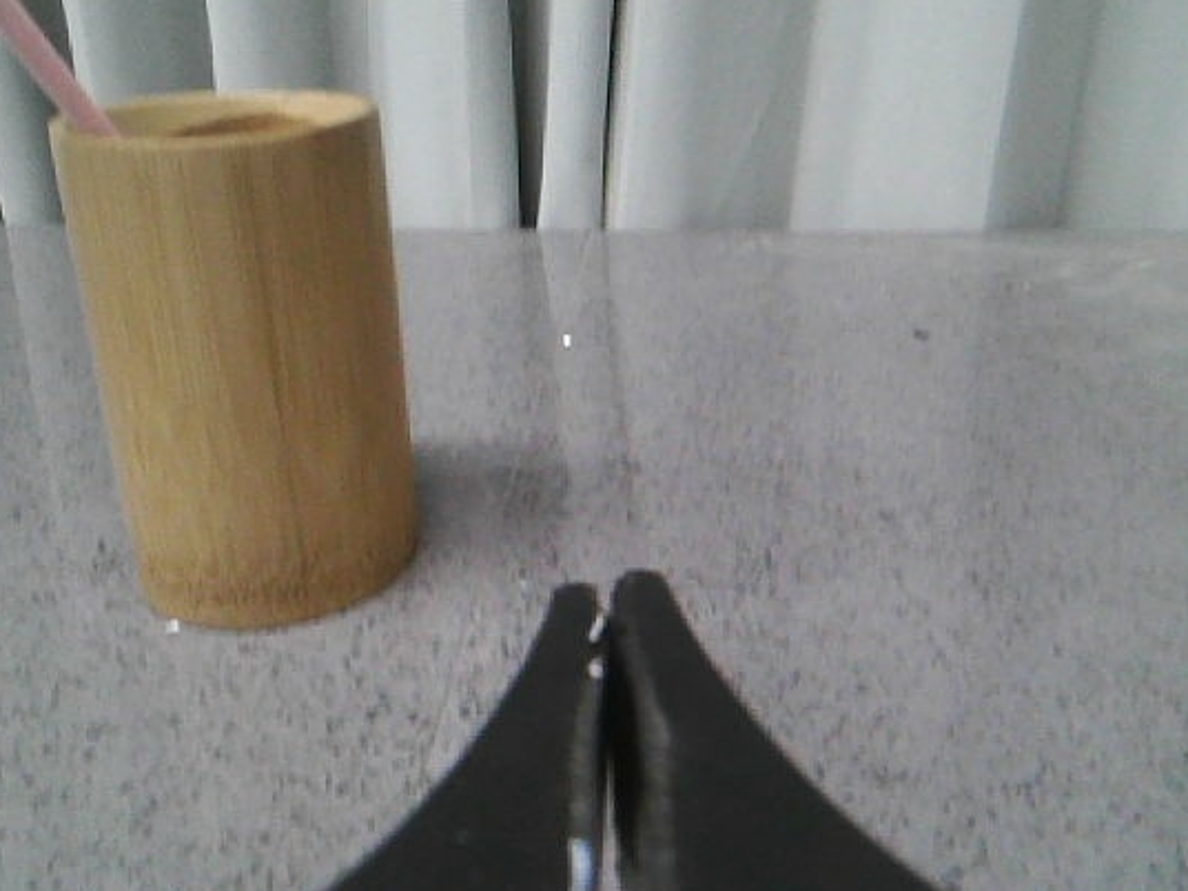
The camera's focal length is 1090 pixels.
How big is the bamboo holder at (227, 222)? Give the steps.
Real size ≈ 15.1 cm
Edge pixels: (207, 94), (303, 618)
Apparent size = √((303 − 207)² + (618 − 94)²) = 533 px
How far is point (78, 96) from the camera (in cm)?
24.9
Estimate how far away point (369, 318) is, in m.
0.282
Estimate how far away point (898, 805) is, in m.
0.233
